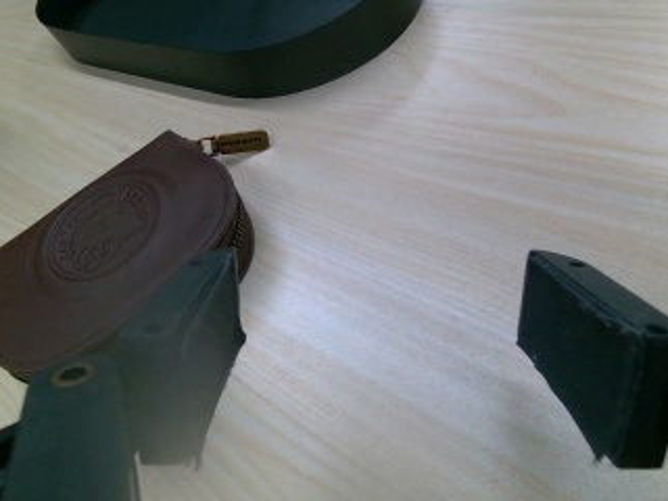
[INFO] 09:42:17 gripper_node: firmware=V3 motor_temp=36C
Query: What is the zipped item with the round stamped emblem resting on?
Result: A light wooden surface
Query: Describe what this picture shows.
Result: A gripper's two dark jaws are open above a pale wood-grain surface, with a brown zipped pouch on the left and part of a dark tray at the top.
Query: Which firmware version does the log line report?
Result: V3
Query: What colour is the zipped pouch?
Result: Dark brown
Query: How far into the scene is the pouch at (109, 259), counting from the camera? Round it. Tell me briefly.
Result: About 17 cm.
Query: What's the length of the vector from point (111, 130) to the pouch at (109, 259)? Round it. Tell me briefly.
Result: About 13 cm.
Query: Along the viewing direction, how far away is point (426, 387)? Round it. Tell me briefly.
Result: Looks like 14 cm.
